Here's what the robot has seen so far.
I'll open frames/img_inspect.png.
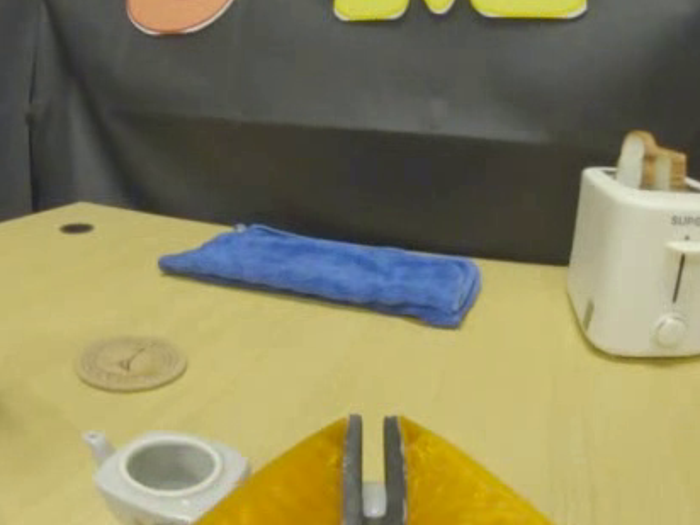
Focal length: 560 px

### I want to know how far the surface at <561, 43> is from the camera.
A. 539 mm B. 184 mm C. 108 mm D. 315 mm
A. 539 mm

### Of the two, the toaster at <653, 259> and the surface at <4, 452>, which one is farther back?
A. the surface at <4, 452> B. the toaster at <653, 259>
B. the toaster at <653, 259>

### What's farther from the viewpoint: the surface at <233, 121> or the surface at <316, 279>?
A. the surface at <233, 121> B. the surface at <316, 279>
A. the surface at <233, 121>

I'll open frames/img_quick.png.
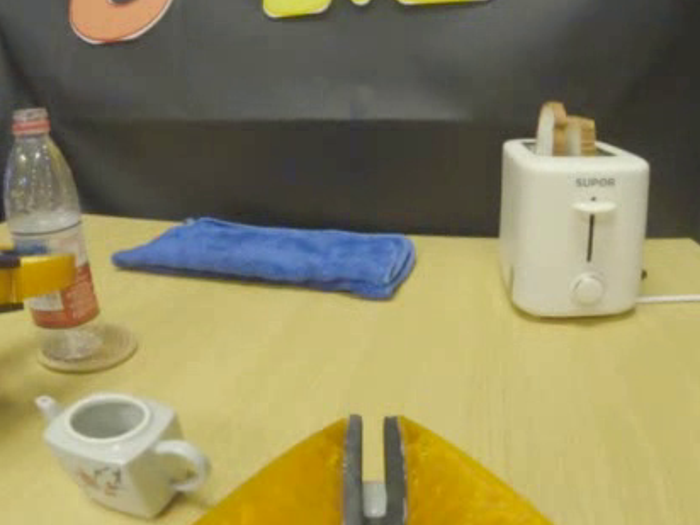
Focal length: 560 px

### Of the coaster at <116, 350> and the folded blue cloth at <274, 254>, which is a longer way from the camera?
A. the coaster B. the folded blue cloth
B. the folded blue cloth

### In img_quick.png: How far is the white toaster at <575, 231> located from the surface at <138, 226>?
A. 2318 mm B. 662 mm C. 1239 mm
B. 662 mm

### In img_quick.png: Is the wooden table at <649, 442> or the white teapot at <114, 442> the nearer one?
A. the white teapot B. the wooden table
A. the white teapot

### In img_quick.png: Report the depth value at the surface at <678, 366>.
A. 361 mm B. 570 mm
A. 361 mm

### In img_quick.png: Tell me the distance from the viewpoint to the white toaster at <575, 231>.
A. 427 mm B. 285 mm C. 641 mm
A. 427 mm

